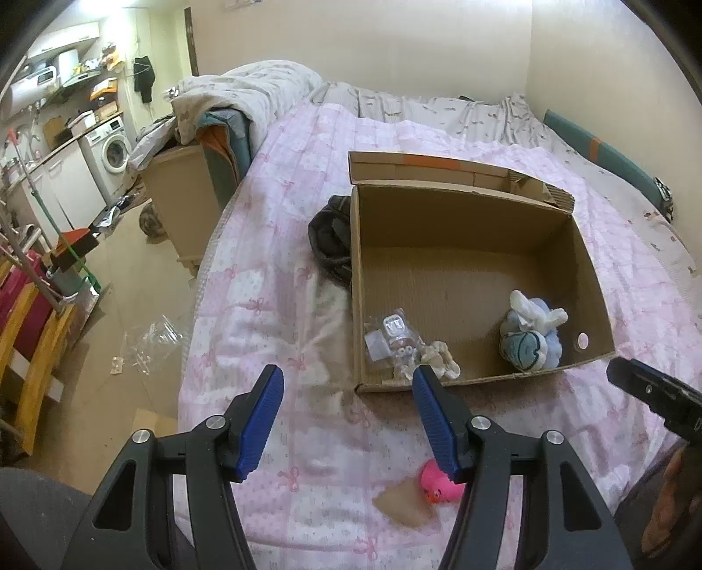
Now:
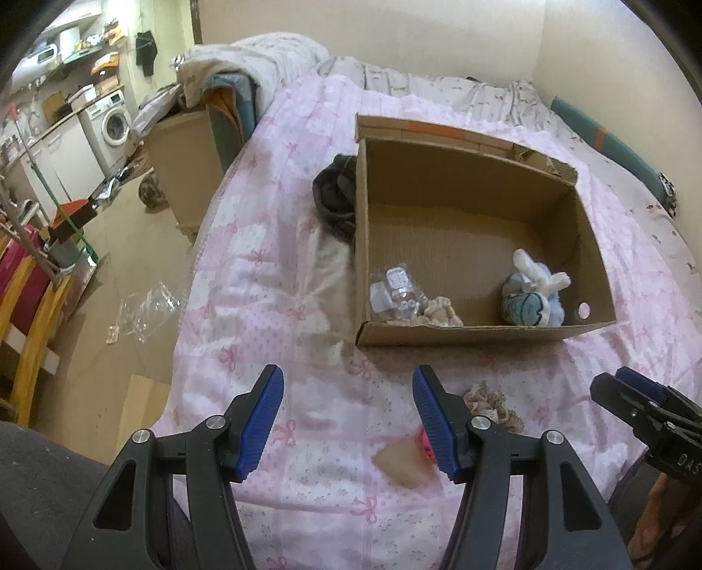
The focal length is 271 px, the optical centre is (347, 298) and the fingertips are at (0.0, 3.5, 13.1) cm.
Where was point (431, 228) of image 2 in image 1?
[428, 270]
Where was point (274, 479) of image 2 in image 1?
[280, 521]
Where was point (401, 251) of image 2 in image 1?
[397, 296]
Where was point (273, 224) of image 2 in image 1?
[270, 272]
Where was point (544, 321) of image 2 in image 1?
[541, 360]
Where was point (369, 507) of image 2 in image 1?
[371, 545]
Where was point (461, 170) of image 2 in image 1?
[456, 210]
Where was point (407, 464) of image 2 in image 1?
[407, 505]
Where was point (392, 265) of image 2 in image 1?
[389, 312]
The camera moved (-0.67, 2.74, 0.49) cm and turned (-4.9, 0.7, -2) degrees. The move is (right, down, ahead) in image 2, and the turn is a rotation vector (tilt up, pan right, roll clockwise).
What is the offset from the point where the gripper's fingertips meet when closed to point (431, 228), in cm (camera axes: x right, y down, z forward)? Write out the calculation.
Match in image 1: (428, 270)
Lens distortion: too large to triangulate
Depth ≈ 31.8 cm
Right of the camera ≈ 10.5 cm
Down from the camera ≈ -8.8 cm
From the fingertips = (right, down, depth) - fingertips = (10.5, -8.8, 31.8) - (0.0, 3.5, 13.1) = (10.5, -12.3, 18.7) cm
If I closed now, would that point be between the fingertips? no
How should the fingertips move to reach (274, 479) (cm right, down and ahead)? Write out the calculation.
Match in image 1: (280, 521)
Lens distortion: too large to triangulate
Depth ≈ 17.5 cm
Right of the camera ≈ -5.9 cm
Down from the camera ≈ 14.4 cm
From the fingertips = (right, down, depth) - fingertips = (-5.9, 14.4, 17.5) - (0.0, 3.5, 13.1) = (-5.9, 10.9, 4.4) cm
If I closed now, would that point be between the fingertips? no
